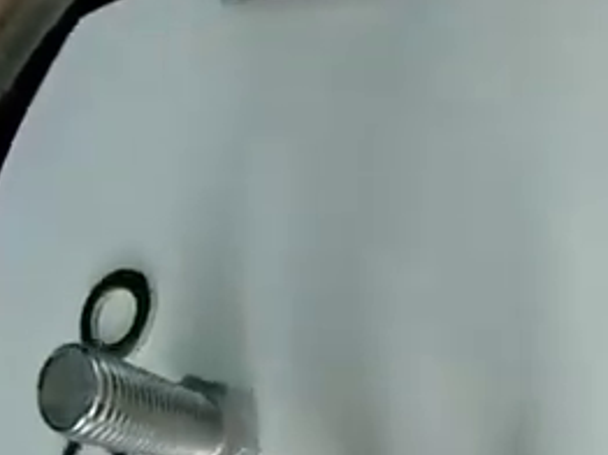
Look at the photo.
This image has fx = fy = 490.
Tell me the distance from the viewpoint to pixel (133,268).
A: 28 cm
B: 18 cm
Answer: B
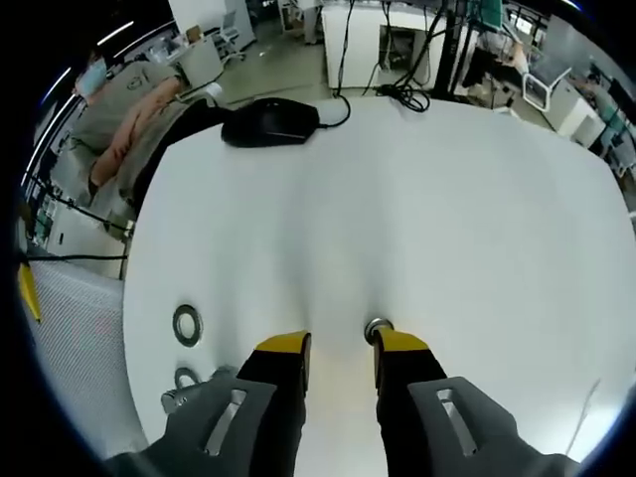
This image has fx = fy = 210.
Tell me the distance from the viewpoint to pixel (387,72).
A: 152 cm
B: 265 cm
Answer: A
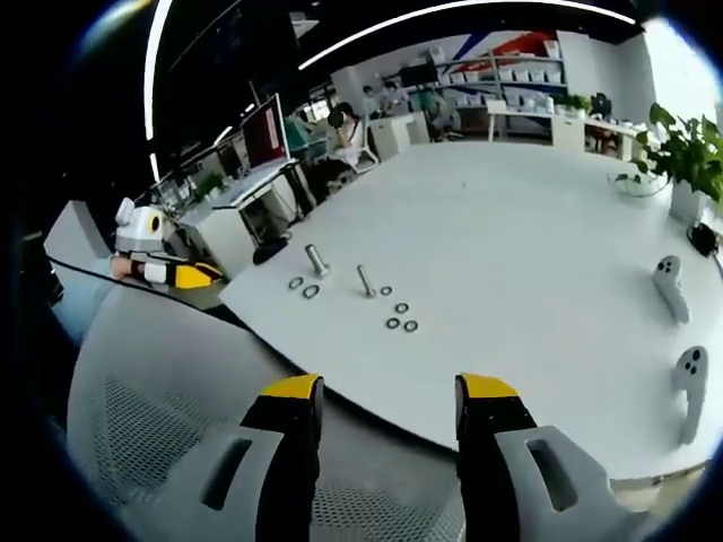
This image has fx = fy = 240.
Tell me the distance from the viewpoint to pixel (232,237).
A: 100 cm
B: 191 cm
Answer: B
